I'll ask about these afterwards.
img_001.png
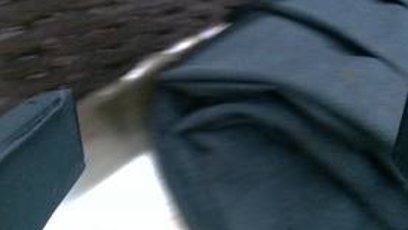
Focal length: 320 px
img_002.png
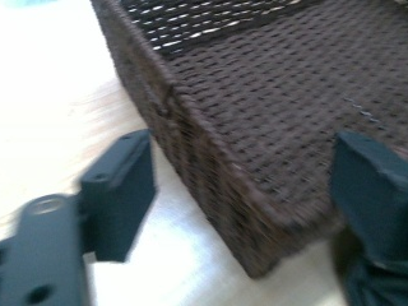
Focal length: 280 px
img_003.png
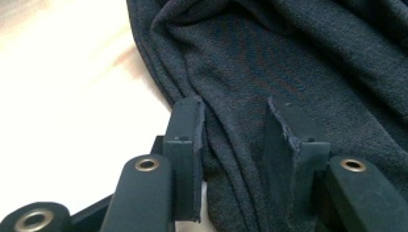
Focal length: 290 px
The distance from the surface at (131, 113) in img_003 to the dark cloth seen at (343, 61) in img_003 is 8.2 centimetres.
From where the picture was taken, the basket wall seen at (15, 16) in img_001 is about 9.5 centimetres away.
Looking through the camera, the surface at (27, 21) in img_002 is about 37.5 centimetres away.
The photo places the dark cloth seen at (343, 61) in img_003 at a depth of 9.5 centimetres.
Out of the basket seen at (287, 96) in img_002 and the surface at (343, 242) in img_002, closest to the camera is the surface at (343, 242) in img_002.
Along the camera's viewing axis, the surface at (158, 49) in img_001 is 15.8 centimetres out.
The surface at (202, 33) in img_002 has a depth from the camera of 32.8 centimetres.
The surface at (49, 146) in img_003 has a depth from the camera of 11.0 centimetres.
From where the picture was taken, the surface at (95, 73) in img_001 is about 14.1 centimetres away.
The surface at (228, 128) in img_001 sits 13.9 centimetres from the camera.
